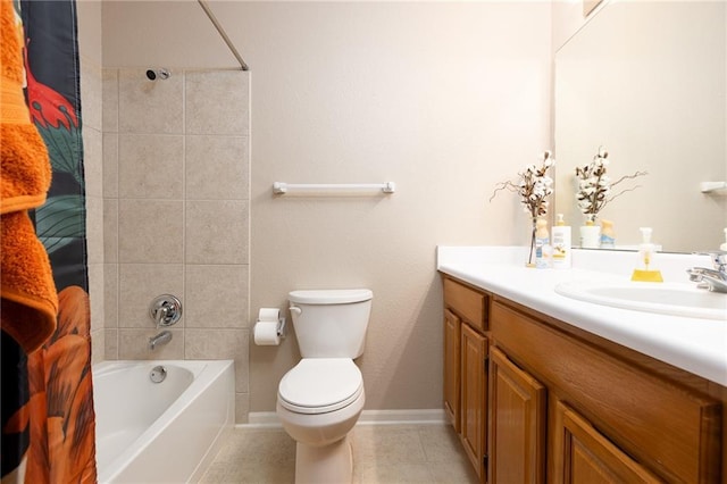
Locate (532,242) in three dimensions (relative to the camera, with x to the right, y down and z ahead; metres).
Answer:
(0.87, 0.00, 1.63)

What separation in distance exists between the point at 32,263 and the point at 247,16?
5.81ft

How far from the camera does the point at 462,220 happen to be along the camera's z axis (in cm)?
171

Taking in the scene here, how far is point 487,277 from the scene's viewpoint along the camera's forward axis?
114 cm

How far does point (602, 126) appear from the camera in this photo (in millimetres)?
1372

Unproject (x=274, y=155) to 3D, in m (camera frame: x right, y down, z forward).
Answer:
(-0.47, -0.46, 1.67)

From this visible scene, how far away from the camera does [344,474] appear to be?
47.9 inches

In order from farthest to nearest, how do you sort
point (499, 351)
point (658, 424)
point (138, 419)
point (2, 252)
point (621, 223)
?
point (138, 419) > point (621, 223) > point (499, 351) > point (658, 424) > point (2, 252)

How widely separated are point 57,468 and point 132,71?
182cm

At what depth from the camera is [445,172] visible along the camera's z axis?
1708 millimetres

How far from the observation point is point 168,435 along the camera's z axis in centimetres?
109

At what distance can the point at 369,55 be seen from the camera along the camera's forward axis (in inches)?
65.9

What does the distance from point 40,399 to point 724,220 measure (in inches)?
61.8

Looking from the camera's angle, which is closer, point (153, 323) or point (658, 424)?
point (658, 424)

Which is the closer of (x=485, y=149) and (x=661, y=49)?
(x=661, y=49)

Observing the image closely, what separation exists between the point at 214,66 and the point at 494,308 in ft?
5.77

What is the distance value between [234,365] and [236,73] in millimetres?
1523

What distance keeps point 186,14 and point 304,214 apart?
1200 millimetres

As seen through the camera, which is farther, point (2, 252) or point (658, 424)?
point (658, 424)

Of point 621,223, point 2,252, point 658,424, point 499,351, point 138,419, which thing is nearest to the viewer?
point 2,252

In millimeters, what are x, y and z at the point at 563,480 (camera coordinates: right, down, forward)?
(442, 524, 698)

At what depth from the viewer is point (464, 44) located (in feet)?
5.53

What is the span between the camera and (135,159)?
1.62 m
